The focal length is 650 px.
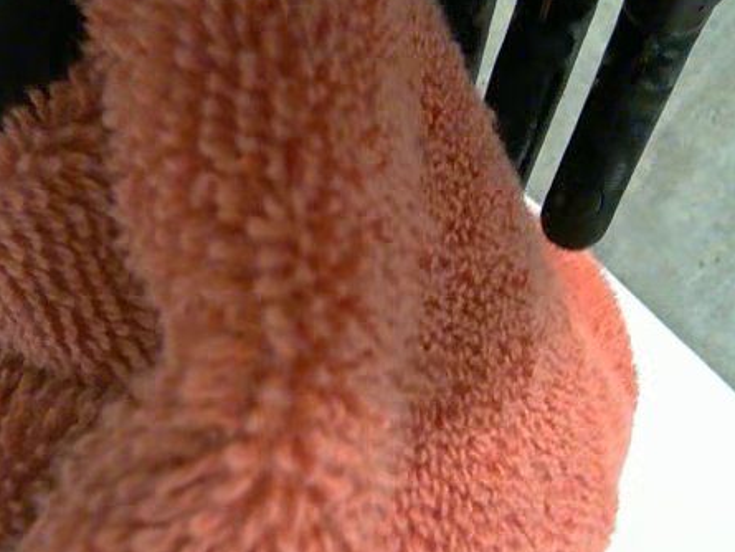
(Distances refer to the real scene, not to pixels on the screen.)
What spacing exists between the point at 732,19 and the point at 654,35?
19.88 inches

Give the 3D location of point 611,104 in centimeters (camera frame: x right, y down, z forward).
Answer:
(4.4, -3.1, 11.7)

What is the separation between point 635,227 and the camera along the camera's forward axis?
1.849 feet

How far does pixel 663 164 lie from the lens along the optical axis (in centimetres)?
55.0

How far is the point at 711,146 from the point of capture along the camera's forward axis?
529 mm

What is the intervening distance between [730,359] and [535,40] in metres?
0.483

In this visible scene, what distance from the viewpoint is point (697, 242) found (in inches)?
21.07

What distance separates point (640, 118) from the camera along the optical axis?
0.382ft

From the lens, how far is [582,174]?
122 mm

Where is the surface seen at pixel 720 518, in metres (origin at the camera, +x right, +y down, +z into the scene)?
(0.150, 0.102, 0.277)

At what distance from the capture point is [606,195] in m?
0.122

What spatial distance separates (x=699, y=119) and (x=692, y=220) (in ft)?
0.273

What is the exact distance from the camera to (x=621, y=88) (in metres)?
0.116

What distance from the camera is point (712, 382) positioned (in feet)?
1.588

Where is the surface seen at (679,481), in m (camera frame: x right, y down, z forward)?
(0.134, 0.088, 0.280)
